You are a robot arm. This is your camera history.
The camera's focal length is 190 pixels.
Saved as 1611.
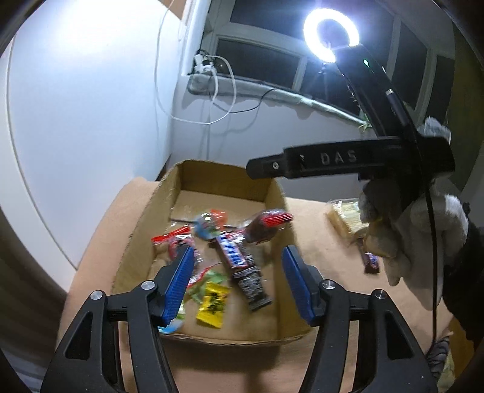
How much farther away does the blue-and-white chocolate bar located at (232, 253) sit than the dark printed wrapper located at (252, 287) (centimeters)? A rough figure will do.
approximately 3 centimetres
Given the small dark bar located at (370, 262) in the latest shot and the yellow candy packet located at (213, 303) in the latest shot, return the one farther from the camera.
the small dark bar
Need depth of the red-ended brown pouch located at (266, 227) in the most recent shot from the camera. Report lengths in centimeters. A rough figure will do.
approximately 20 centimetres
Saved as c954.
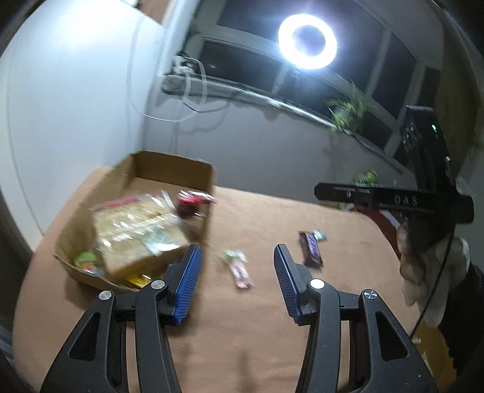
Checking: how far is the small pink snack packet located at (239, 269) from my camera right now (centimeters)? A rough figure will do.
approximately 25 centimetres
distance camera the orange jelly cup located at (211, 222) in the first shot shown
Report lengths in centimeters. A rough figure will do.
approximately 25 centimetres
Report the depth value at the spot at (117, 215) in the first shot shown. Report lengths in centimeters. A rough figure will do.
approximately 26 centimetres
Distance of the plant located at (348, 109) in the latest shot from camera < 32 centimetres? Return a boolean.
false
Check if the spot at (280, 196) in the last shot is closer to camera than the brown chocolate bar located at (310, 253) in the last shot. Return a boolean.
false
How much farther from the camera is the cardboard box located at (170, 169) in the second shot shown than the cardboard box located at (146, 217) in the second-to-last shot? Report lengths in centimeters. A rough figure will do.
15 centimetres
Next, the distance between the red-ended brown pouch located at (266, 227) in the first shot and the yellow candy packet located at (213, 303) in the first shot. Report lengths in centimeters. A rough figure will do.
approximately 10 centimetres
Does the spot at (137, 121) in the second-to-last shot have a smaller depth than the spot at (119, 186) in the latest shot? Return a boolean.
false
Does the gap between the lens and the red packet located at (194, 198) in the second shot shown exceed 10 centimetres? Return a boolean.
true
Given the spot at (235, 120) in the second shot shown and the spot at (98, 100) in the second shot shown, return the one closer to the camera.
the spot at (98, 100) in the second shot shown
